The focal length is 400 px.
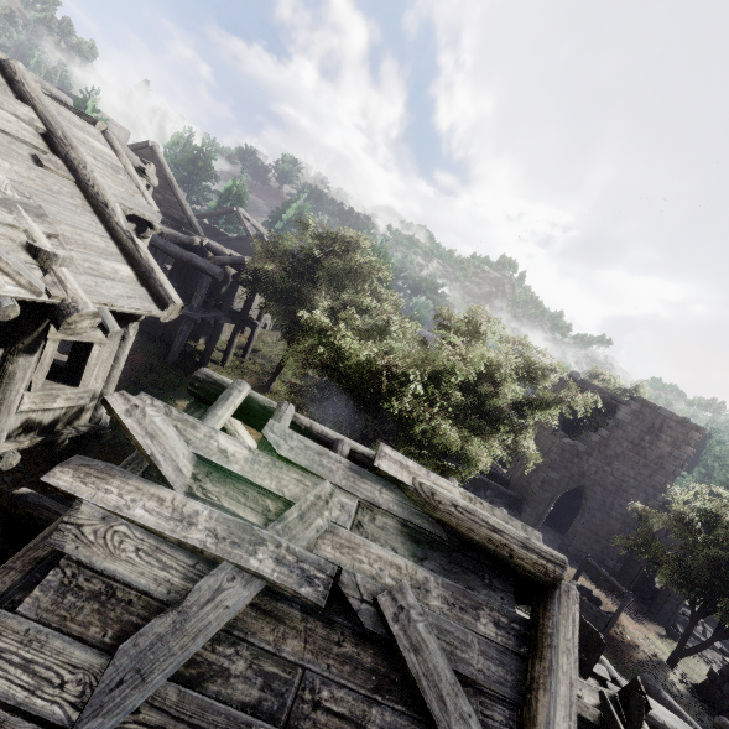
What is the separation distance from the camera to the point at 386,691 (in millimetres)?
3138

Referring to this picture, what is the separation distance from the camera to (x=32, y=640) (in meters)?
2.58

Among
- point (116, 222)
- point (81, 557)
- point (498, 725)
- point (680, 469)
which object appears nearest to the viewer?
point (81, 557)

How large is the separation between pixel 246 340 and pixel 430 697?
87.2 ft

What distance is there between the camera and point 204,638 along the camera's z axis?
287 centimetres

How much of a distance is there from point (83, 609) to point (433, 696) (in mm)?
2738

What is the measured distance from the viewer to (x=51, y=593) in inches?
110

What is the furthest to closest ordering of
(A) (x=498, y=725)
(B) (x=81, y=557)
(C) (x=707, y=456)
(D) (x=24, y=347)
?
(C) (x=707, y=456) → (D) (x=24, y=347) → (A) (x=498, y=725) → (B) (x=81, y=557)

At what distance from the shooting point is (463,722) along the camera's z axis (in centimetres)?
308

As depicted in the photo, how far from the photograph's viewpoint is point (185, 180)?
146ft

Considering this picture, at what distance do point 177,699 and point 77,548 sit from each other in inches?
51.6

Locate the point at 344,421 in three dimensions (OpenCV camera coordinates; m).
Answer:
(-0.57, 1.74, 11.90)

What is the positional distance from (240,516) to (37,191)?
696 centimetres

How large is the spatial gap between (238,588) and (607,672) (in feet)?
32.9

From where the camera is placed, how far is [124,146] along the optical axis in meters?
11.7

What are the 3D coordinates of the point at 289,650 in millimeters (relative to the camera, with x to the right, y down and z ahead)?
(-593, 2271, 3086)

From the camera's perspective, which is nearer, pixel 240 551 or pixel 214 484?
pixel 240 551

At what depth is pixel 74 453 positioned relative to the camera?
8.50m

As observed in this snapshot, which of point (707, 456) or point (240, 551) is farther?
point (707, 456)

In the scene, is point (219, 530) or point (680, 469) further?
point (680, 469)

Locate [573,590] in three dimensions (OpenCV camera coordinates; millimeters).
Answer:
(2262, 2452, 4127)

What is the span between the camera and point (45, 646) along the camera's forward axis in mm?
2579

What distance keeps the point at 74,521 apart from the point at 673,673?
21651mm
